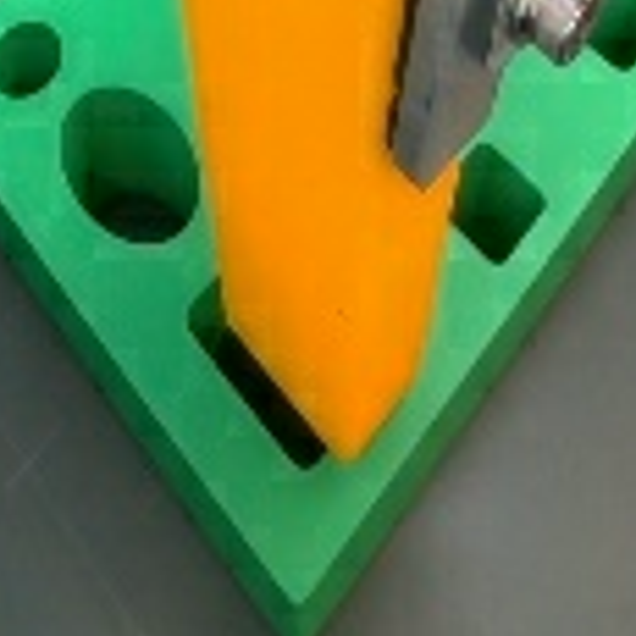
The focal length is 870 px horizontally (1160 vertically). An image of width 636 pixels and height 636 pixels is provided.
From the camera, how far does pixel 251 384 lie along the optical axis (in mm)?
304

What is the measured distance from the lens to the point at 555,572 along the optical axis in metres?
0.286

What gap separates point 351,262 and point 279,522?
0.286 ft

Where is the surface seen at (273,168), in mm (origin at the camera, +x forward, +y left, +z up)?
(167, 9, 22)

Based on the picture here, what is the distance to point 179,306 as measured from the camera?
260 millimetres

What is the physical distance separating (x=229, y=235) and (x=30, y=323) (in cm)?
13.8

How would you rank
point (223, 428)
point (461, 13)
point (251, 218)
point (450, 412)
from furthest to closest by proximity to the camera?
point (450, 412)
point (223, 428)
point (251, 218)
point (461, 13)

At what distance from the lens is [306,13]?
0.424ft

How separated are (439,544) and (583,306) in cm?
8.7

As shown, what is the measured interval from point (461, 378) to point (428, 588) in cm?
5.8

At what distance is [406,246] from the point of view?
17.8 centimetres

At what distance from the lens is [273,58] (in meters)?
0.144

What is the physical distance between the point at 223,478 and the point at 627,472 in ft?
0.458

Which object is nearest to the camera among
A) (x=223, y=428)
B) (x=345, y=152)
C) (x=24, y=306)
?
(x=345, y=152)

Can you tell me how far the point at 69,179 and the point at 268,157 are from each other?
14.4cm

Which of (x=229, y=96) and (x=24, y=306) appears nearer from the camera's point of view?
(x=229, y=96)

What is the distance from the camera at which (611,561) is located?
288 millimetres

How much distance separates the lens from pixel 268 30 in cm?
14.0

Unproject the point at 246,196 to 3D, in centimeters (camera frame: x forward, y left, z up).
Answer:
(18.4, 1.5, 2.0)

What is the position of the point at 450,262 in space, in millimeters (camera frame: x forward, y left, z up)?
(268, -40, 13)

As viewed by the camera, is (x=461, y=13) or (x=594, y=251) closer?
(x=461, y=13)

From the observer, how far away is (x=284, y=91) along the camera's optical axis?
0.148m
